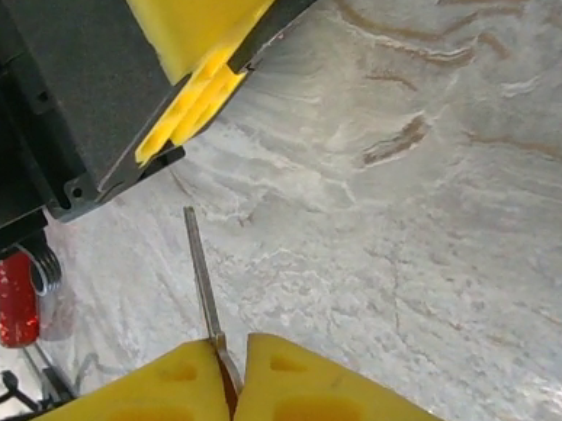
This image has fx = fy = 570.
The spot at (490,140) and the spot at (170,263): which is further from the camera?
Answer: the spot at (170,263)
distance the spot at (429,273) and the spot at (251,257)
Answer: 8 centimeters
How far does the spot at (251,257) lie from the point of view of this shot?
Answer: 21 centimeters
